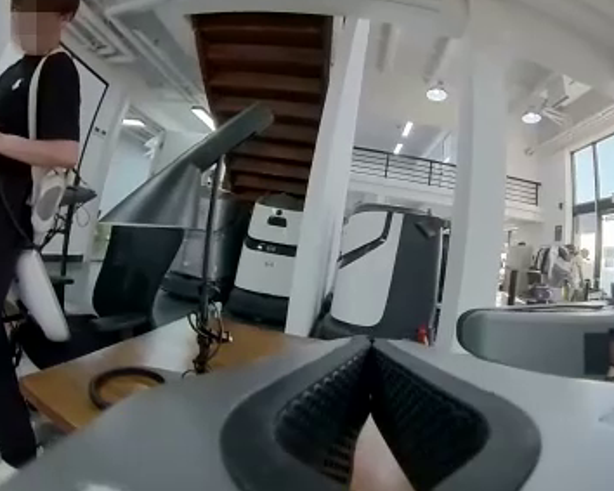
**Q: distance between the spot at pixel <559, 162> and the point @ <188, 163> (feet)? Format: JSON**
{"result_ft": 29.1}

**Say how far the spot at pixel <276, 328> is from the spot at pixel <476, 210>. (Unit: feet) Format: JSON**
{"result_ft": 5.7}

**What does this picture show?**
It shows a bright, high-ceilinged indoor workspace with a wooden table, large white and dark machines, a staircase and a person in dark clothes standing at the left.

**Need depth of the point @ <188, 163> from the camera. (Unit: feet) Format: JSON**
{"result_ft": 1.3}

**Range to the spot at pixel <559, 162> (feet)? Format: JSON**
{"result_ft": 16.5}

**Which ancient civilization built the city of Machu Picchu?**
Machu Picchu was built by the Inca civilization.

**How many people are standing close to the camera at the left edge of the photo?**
There is one person standing there.

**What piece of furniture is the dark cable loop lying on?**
A wooden table

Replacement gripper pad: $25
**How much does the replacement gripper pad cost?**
The replacement gripper pad costs $25.

